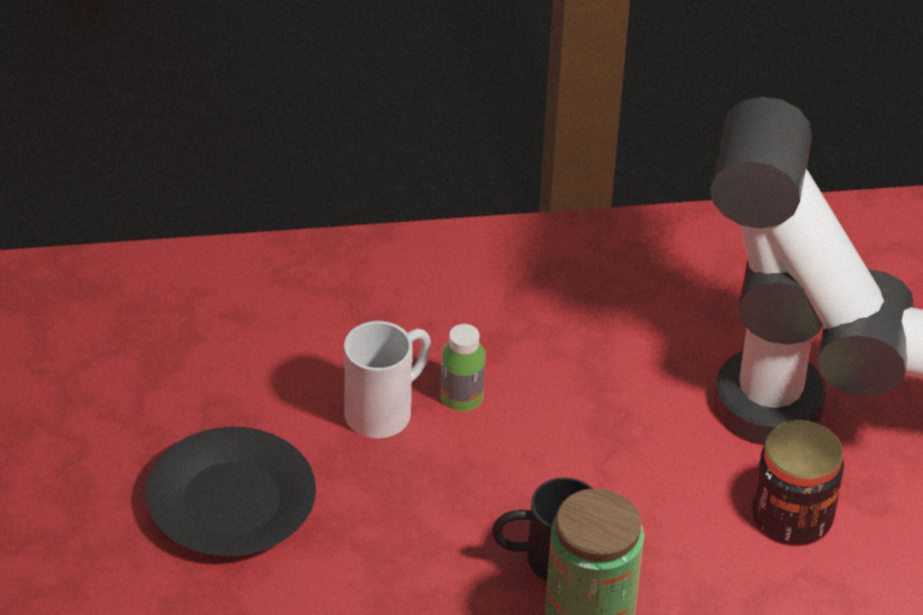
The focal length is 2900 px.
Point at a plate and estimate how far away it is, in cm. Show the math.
Pixel: (231, 491)
Opposite edges: (146, 491), (315, 491)
Apparent span = 315 - 146 = 169 px
True span ~ 16.9 cm
Distance from the camera = focal length * true span / apparent span = 2900 * 16.9 / 169 = 290.0 cm
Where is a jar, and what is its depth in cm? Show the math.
Pixel: (594, 555)
Opposite edges: (550, 550), (640, 557)
Apparent span = sqrt((640 - 550)**2 + (557 - 550)**2) = 90 px
True span ~ 8.5 cm
Distance from the camera = focal length * true span / apparent span = 2900 * 8.5 / 90 = 273.9 cm
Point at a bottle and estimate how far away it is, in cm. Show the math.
Pixel: (462, 369)
Opposite edges: (441, 367), (483, 368)
Apparent span = sqrt((483 - 441)**2 + (368 - 367)**2) = 42 px
True span ~ 4.3 cm
Distance from the camera = focal length * true span / apparent span = 2900 * 4.3 / 42 = 296.9 cm
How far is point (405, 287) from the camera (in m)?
3.139
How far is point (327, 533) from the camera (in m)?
2.897
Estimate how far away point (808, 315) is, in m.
2.862
